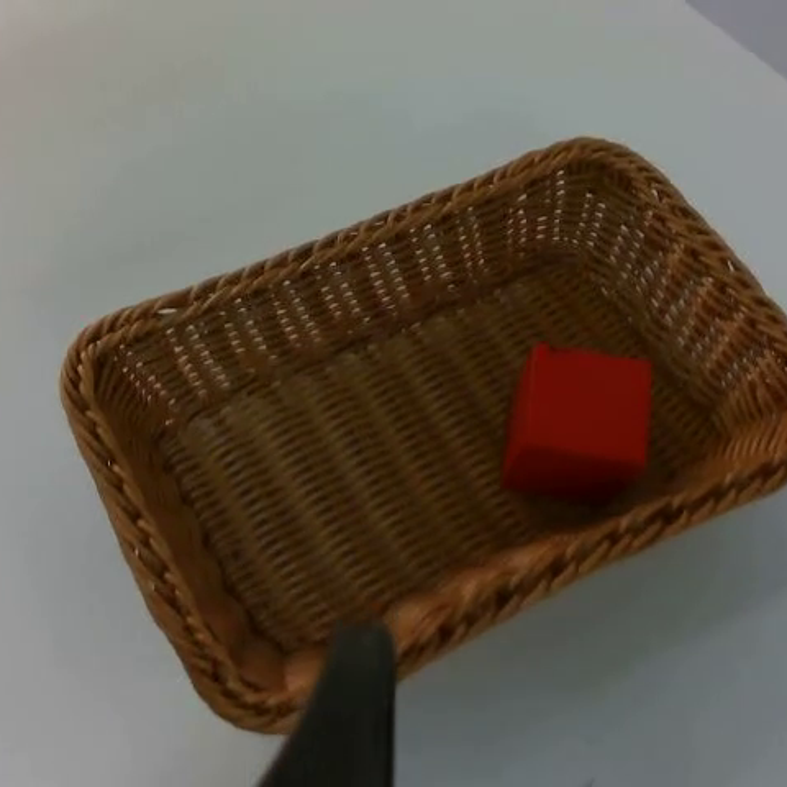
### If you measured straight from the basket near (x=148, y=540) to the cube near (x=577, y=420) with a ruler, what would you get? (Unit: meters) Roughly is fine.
about 0.18 m

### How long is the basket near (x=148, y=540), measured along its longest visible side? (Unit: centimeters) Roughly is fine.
about 29 cm

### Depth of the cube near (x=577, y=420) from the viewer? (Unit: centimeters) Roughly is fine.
about 40 cm

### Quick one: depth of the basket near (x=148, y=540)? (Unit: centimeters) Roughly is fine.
about 38 cm

